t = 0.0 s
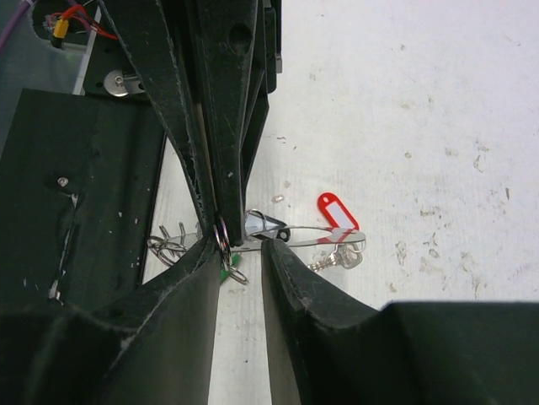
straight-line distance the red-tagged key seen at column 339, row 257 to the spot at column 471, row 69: 0.281 m
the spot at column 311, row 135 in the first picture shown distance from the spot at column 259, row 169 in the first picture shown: 0.066 m
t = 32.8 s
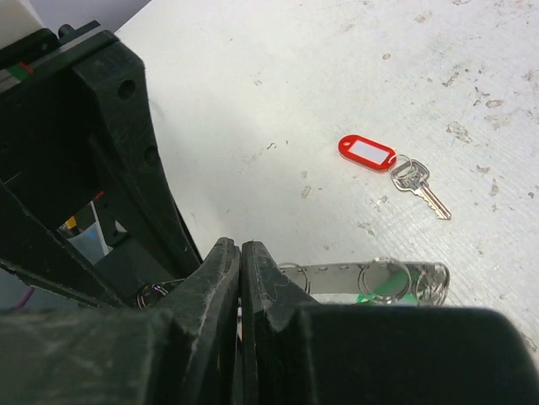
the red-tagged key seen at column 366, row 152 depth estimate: 0.301 m
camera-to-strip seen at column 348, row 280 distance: 0.269 m
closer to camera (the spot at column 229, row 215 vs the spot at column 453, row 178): the spot at column 453, row 178
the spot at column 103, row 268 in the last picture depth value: 0.358 m
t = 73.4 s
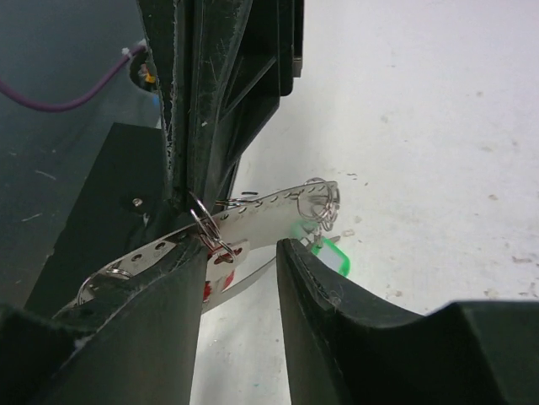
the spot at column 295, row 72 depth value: 0.181 m
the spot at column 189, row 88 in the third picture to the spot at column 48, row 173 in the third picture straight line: 0.279 m
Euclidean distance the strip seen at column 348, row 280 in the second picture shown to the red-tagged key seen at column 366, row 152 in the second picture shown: 0.104 m
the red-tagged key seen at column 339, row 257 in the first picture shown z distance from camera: 0.331 m
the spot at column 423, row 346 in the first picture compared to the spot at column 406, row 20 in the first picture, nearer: the spot at column 423, row 346 in the first picture
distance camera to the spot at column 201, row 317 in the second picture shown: 0.070 m
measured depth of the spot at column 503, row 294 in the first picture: 0.348 m
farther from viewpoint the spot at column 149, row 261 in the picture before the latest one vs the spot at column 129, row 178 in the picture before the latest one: the spot at column 149, row 261 in the picture before the latest one
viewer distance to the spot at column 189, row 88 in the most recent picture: 0.130 m
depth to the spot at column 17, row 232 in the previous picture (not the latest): 0.116 m
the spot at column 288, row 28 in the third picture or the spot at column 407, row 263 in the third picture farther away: the spot at column 407, row 263 in the third picture
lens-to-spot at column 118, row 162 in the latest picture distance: 0.346 m
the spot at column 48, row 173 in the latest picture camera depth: 0.339 m
